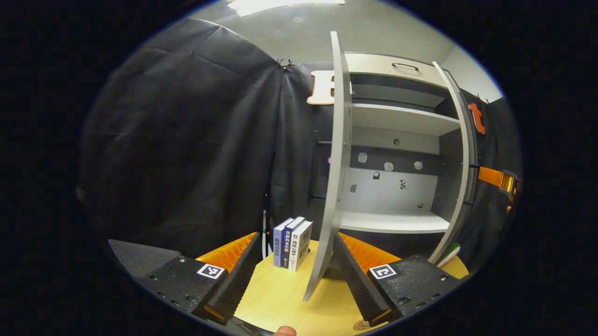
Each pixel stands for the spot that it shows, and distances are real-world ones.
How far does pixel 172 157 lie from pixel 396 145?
2.990 feet

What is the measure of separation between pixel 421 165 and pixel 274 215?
33.24 inches

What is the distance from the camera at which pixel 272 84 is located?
0.763 m

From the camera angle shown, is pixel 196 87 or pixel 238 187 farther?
pixel 238 187

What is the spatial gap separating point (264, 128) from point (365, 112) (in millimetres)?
500

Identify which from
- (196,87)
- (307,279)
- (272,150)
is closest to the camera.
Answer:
(196,87)

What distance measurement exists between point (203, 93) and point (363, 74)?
590mm

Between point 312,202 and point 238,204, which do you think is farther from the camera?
point 312,202

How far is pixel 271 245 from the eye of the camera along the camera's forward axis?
0.819m

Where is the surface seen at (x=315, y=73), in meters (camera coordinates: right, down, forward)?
(0.111, -0.731, 0.788)

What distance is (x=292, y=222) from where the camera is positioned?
1.877 feet

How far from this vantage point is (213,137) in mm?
487

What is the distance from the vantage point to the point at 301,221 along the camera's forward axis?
60.8cm

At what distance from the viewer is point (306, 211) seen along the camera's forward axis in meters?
0.846

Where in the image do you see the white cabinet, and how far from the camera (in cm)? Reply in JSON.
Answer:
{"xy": [397, 121], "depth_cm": 47.6}

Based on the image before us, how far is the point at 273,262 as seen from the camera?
0.574 meters

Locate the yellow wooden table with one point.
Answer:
(280, 298)

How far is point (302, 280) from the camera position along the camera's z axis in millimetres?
455

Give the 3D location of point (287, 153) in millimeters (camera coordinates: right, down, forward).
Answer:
(-64, -109, 836)
